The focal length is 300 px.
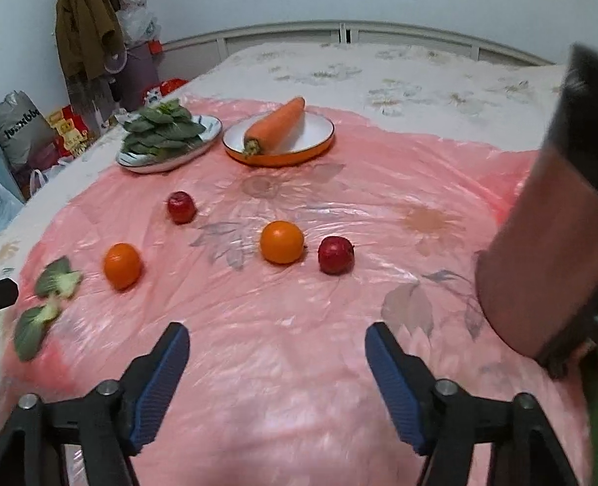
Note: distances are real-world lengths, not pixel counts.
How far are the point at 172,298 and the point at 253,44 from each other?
6.350ft

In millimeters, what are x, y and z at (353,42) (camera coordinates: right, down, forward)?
(350, -1205, 1518)

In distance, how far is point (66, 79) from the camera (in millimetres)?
1184

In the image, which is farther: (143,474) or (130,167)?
(130,167)

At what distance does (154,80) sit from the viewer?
175.7 cm

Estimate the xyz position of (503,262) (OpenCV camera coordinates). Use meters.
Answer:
(0.176, 0.016, 0.217)

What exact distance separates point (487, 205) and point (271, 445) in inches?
13.40

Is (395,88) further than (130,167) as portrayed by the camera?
Yes

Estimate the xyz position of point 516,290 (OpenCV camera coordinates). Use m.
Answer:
(0.178, 0.038, 0.198)

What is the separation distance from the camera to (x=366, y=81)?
26.75 inches

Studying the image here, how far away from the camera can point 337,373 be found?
194mm

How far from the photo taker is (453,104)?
1.848 feet

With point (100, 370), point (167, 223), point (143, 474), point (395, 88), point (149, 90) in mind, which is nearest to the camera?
point (143, 474)

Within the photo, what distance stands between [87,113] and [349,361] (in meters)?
2.013

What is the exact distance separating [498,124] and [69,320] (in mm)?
774

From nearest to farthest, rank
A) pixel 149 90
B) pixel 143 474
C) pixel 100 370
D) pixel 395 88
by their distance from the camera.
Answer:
pixel 143 474 → pixel 100 370 → pixel 395 88 → pixel 149 90

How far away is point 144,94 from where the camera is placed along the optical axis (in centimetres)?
165.4

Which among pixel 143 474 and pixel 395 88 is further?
pixel 395 88

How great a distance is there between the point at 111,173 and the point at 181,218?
0.758 ft

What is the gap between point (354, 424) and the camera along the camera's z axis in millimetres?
166

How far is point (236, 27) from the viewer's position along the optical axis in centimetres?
155.8

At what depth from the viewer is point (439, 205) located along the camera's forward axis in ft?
1.041
